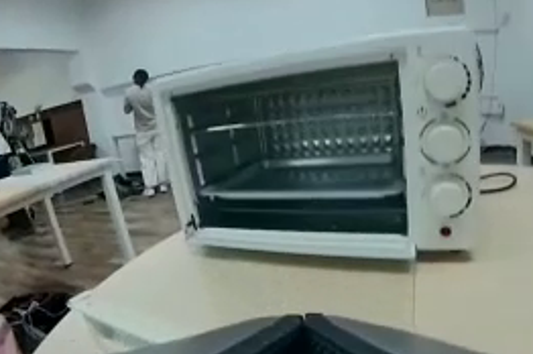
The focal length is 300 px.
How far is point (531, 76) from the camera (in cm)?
269.4
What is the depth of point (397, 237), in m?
0.375
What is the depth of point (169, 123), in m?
0.433
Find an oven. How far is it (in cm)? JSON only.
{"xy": [322, 151], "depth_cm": 63.1}
